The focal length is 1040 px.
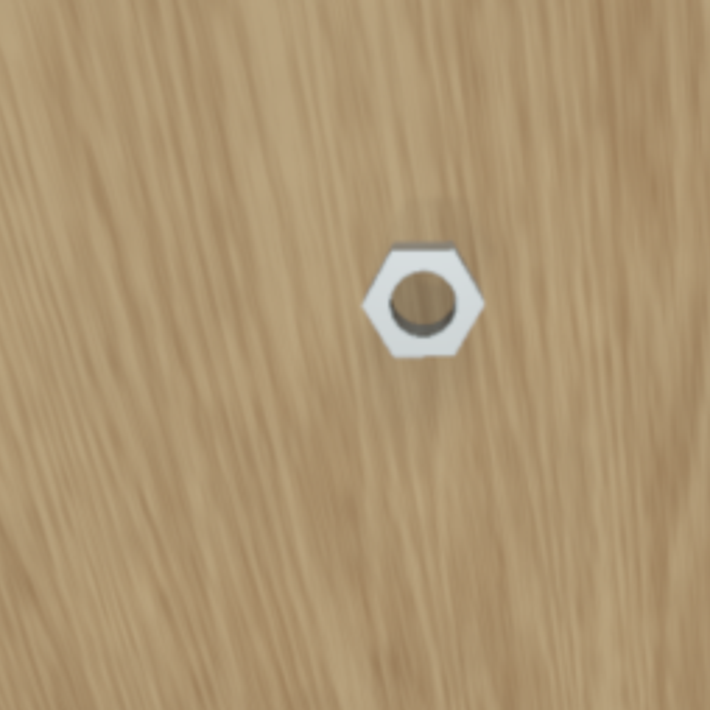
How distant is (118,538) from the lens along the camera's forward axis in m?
0.369

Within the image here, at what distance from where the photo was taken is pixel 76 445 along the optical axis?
36.0cm

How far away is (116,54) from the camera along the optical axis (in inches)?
12.79

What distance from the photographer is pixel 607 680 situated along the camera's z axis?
1.218 ft

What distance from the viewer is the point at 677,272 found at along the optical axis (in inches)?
12.98

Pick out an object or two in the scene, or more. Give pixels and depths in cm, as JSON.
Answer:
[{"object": "nut", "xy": [423, 334], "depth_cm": 32.8}]

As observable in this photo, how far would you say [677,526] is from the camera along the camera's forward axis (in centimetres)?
35.3
